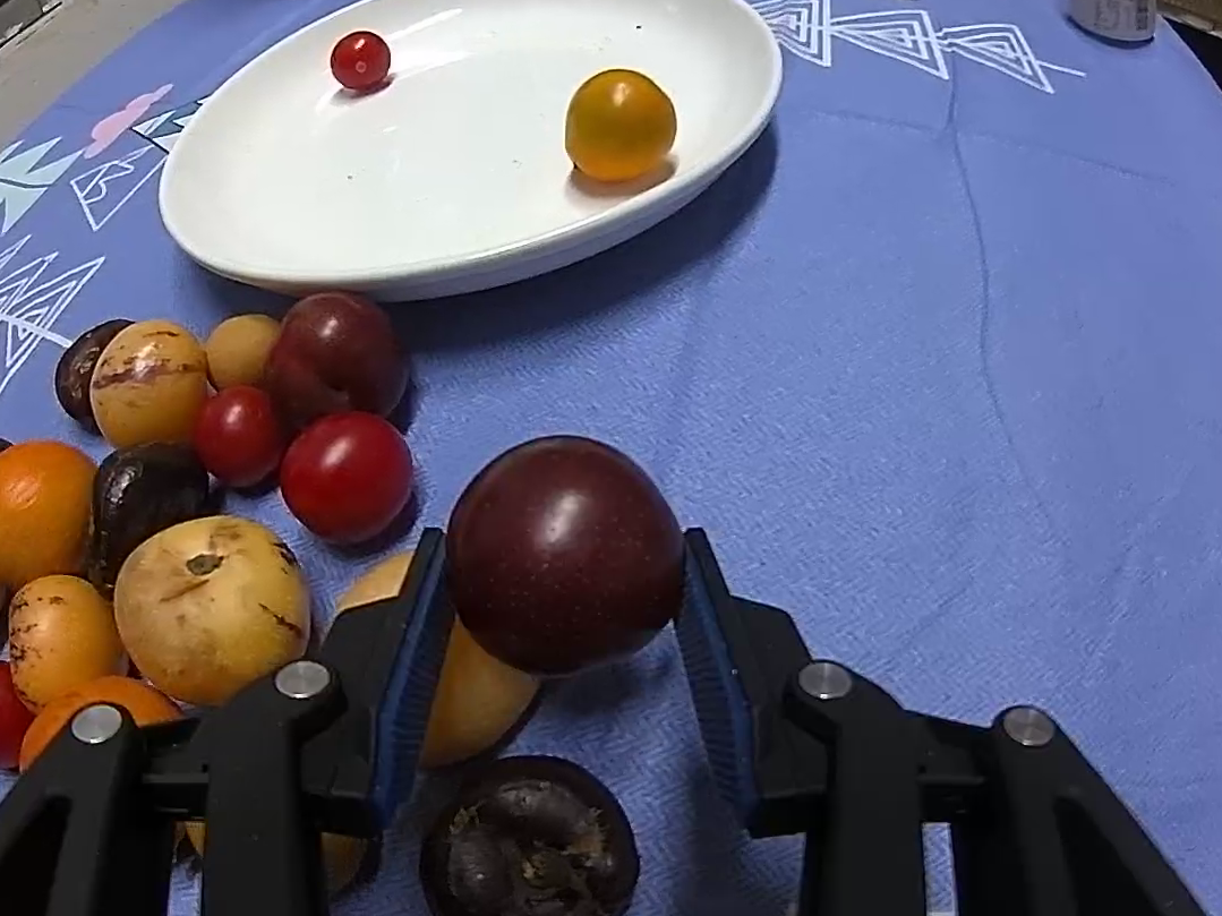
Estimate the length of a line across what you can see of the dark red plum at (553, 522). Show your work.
Physical size ≈ 3.7 cm
Edges: (528, 442), (598, 663)
Apparent size = sqrt((598 - 528)^2 + (663 - 442)^2) = 232 px
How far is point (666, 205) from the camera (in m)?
0.200
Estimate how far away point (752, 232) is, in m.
0.224
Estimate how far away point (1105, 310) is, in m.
0.180
